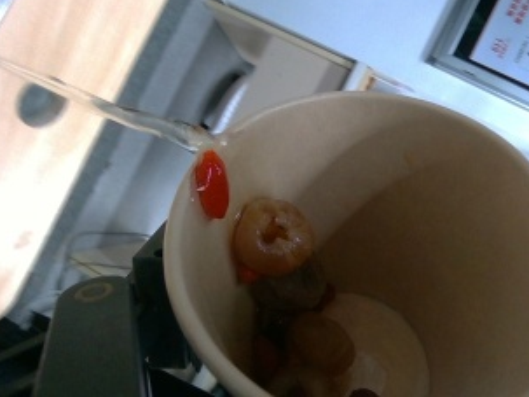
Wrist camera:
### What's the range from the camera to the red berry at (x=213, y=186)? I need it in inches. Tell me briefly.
Measured from the camera, the red berry at (x=213, y=186) is 3.2 in away.

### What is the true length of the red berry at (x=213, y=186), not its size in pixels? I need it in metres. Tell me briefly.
In real life, the red berry at (x=213, y=186) is about 0.014 m long.

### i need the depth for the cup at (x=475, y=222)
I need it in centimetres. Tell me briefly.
The cup at (x=475, y=222) is at a depth of 9.5 cm.

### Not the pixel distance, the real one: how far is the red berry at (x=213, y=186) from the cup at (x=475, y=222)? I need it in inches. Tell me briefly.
The Euclidean distance from the red berry at (x=213, y=186) to the cup at (x=475, y=222) measures 2.5 in.

